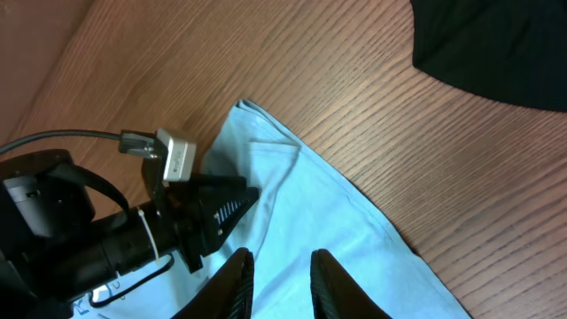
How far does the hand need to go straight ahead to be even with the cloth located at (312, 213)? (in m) It's 0.200 m.
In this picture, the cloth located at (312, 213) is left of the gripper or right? I'm going with right.
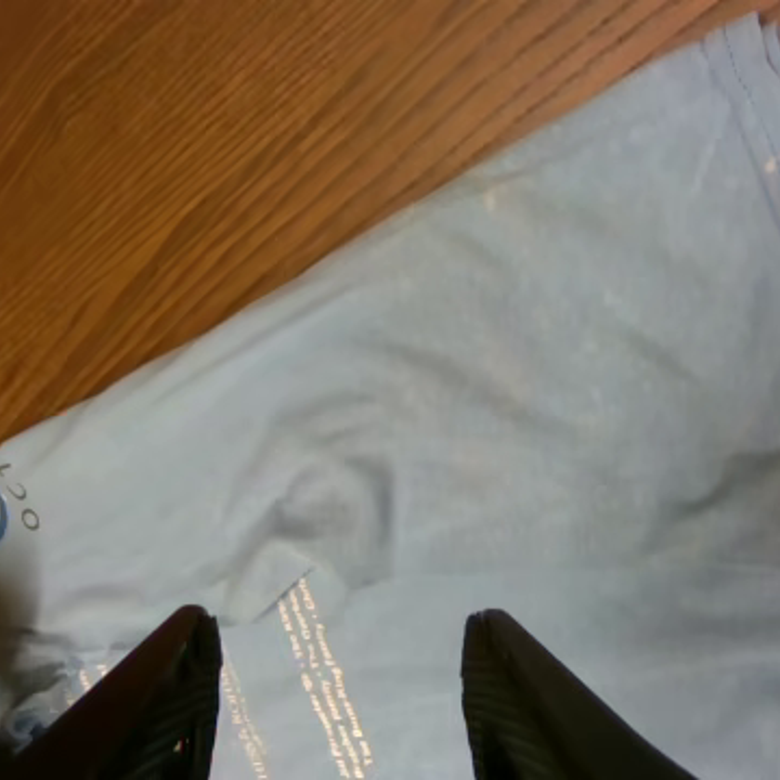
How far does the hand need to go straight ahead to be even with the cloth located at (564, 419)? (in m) It's 0.162 m.
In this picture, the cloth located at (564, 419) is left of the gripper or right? I'm going with right.
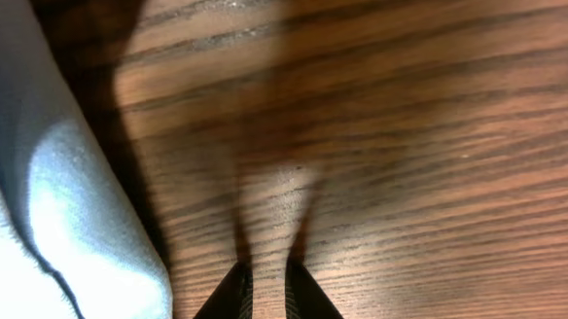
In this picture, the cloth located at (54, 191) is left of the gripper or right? I'm going with left.
